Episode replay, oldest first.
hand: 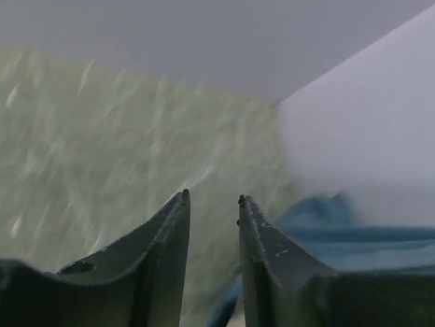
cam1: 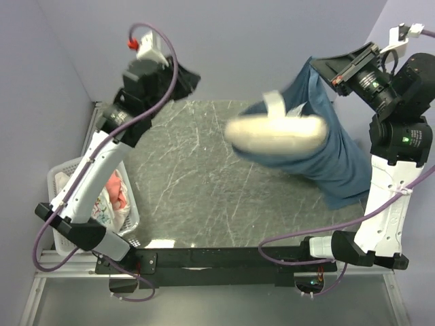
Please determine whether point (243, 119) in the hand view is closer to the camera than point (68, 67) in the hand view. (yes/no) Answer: No.
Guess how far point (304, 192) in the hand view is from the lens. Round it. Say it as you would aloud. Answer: Ninety centimetres.
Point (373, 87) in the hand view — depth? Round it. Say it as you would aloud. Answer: Seventy-seven centimetres.
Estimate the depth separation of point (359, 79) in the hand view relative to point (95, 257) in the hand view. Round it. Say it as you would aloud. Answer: Seventy-one centimetres.
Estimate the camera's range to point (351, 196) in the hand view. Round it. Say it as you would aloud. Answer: Eighty centimetres.
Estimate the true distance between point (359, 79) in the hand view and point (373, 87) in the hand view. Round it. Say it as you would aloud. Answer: Four centimetres.
